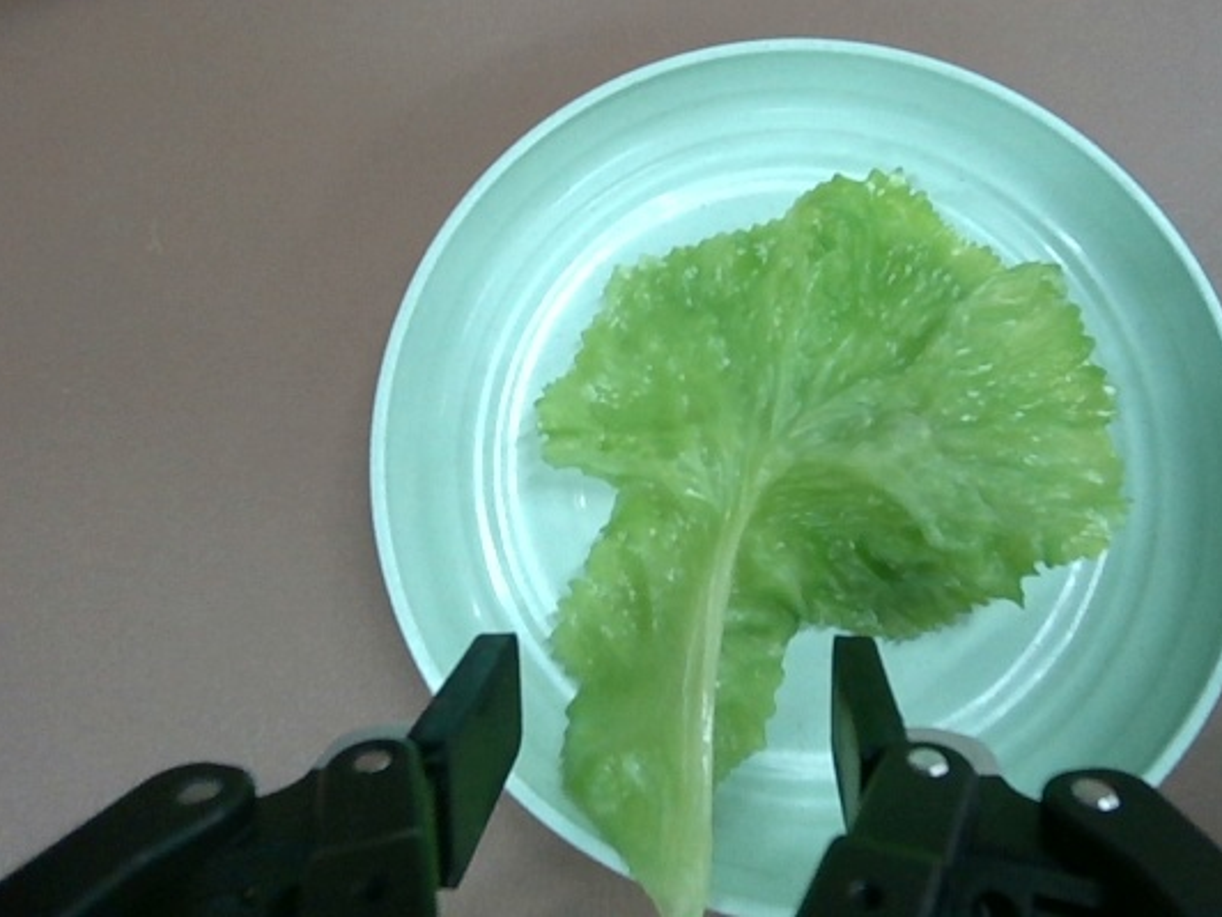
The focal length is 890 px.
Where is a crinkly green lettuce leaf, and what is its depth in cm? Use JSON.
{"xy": [837, 433], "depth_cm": 18.7}
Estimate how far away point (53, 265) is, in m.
0.225
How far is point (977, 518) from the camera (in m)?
0.184
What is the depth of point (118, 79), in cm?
24.1
